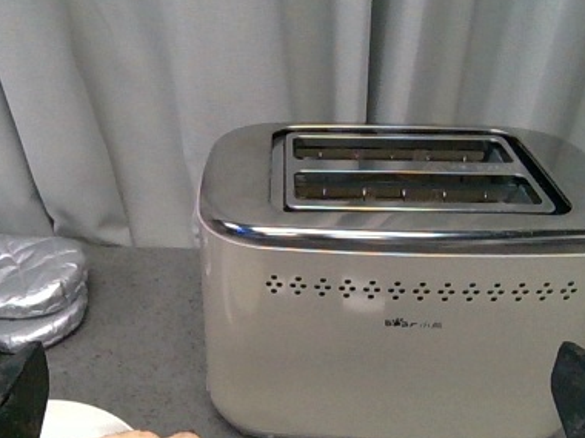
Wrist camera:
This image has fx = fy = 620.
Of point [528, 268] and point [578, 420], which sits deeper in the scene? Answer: point [528, 268]
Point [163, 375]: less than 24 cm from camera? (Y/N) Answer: N.
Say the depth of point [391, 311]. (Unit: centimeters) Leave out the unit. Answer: 34.6
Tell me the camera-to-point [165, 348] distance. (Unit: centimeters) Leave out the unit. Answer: 50.1
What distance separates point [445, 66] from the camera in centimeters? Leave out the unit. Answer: 57.5
